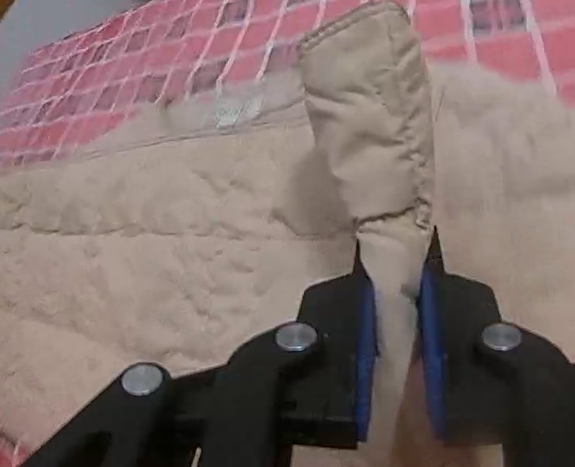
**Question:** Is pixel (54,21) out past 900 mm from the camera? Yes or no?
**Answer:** Yes.

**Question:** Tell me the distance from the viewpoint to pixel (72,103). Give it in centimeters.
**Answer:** Approximately 63.2 cm.

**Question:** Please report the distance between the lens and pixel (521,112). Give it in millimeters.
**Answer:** Approximately 237 mm.

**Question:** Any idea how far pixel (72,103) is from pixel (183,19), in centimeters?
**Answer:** Approximately 20.4 cm.

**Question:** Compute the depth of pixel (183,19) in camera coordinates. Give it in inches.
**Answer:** Approximately 22.4 in.

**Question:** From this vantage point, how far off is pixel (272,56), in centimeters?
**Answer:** Approximately 43.1 cm.

